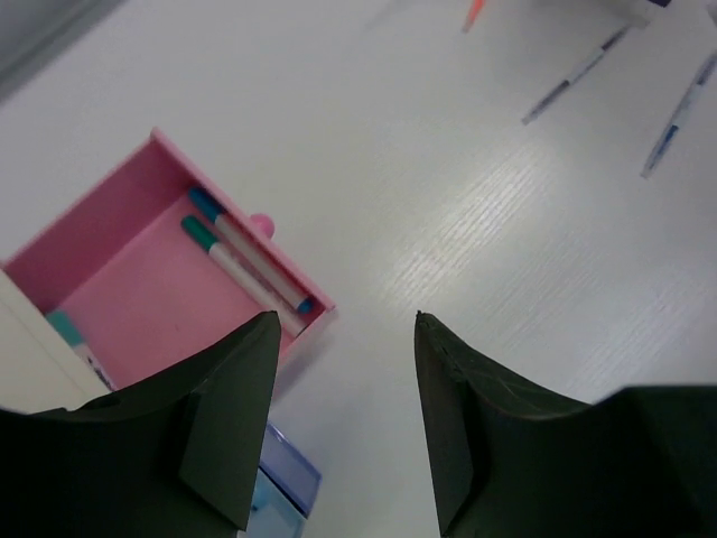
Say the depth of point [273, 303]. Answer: ~11.7 in.
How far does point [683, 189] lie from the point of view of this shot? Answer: ~15.5 in.
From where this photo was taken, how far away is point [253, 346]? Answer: ~4.8 in.
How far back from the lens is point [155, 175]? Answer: ~11.1 in.
